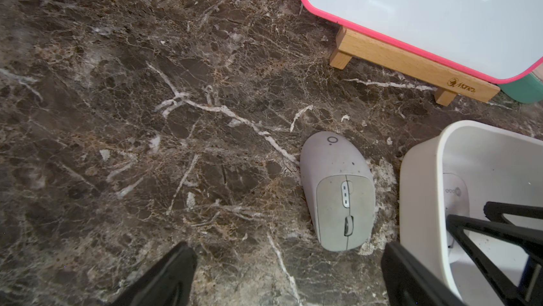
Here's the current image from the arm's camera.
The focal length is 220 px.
The lateral move that lines the hand up with the grey mouse is 1.7 in to the right.
